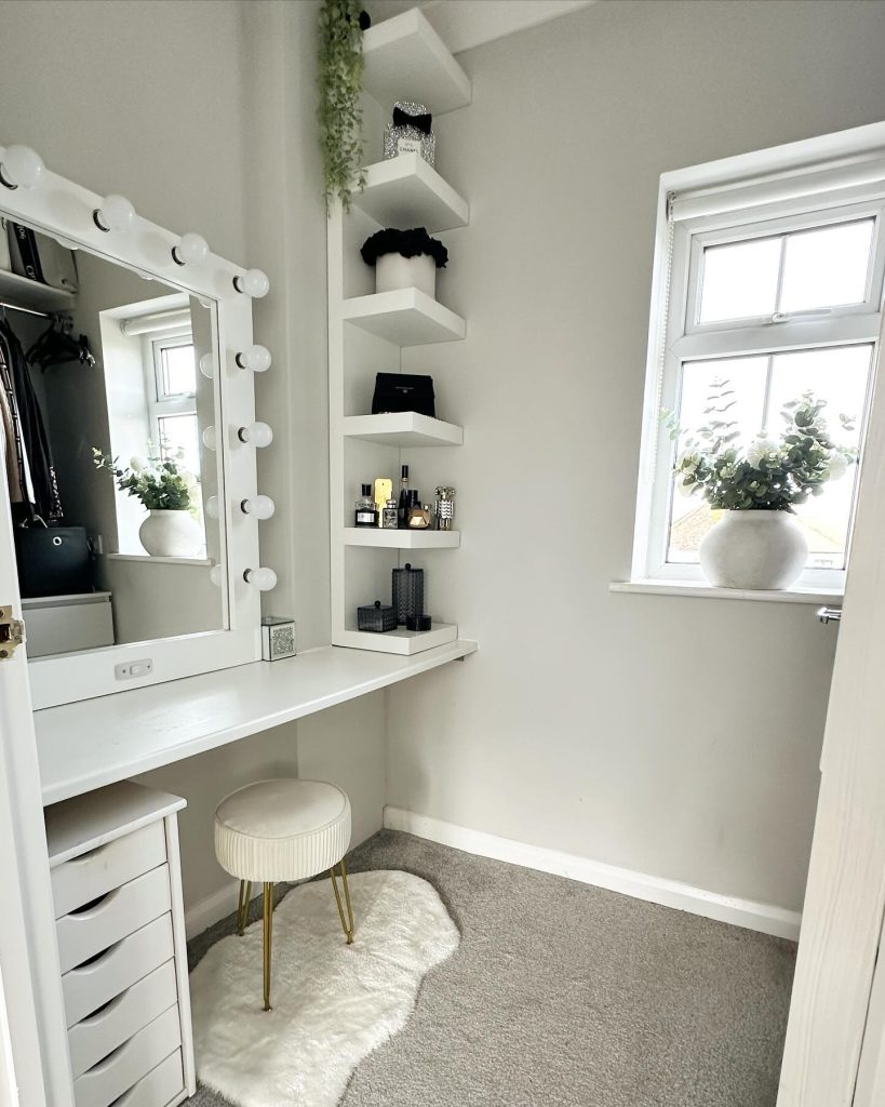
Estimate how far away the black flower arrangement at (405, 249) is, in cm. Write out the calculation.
Edges: (360, 249), (447, 250)
True size ≈ 27.3 cm
Apparent size = √((447 - 360)² + (250 - 249)²) = 87 px
Focal length ≈ 540 px
Depth = focal length × true size / apparent size = 540 × 27.3 / 87 = 169.4 cm
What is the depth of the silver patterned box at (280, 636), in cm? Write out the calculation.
Edges: (275, 617), (275, 661)
True size ≈ 13.0 cm
Apparent size = 661 - 617 = 44 px
Depth = focal length × true size / apparent size = 540 × 13.0 / 44 = 159.5 cm
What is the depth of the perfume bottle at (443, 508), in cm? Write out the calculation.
Edges: (444, 486), (443, 531)
True size ≈ 15.6 cm
Apparent size = √((444 - 443)² + (531 - 486)²) = 45 px
Depth = focal length × true size / apparent size = 540 × 15.6 / 45 = 187.2 cm
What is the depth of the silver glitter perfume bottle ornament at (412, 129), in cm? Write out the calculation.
Edges: (395, 103), (433, 166)
True size ≈ 22.8 cm
Apparent size = √((433 - 395)² + (166 - 103)²) = 74 px
Depth = focal length × true size / apparent size = 540 × 22.8 / 74 = 166.4 cm
